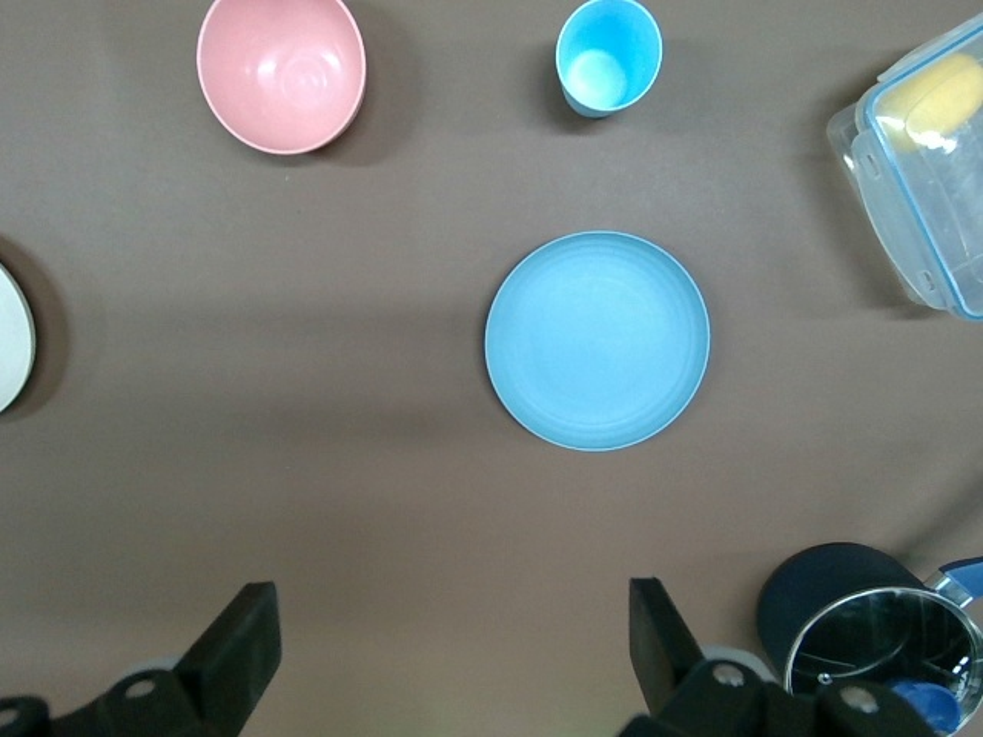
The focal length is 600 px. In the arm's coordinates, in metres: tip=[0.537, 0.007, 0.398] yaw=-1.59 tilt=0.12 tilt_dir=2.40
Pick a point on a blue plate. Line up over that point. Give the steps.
Blue plate: at (596, 340)
Spot straight below the gripper: (512, 348)
Offset right in the picture ~ 0.078 m
Offset up in the picture ~ 0.006 m
Picture right, in the arm's axes = (cos(yaw), sin(yaw)) = (cos(-1.59), sin(-1.59)) = (-0.019, -1.000)
Picture up, in the arm's axes = (-sin(yaw), cos(yaw)) = (1.000, -0.019)
Move = offset right * picture right + offset up * picture up = 0.078 * (-0.019, -1.000) + 0.006 * (1.000, -0.019) = (0.005, -0.078) m
Goal = tip + move = (0.537, 0.007) + (0.005, -0.078) = (0.542, -0.071) m
Distance to move = sqrt(0.005**2 + (-0.078)**2) = 0.078 m
Lined up before moving (within 0.02 m)? 0.078 >= 0.02, so no
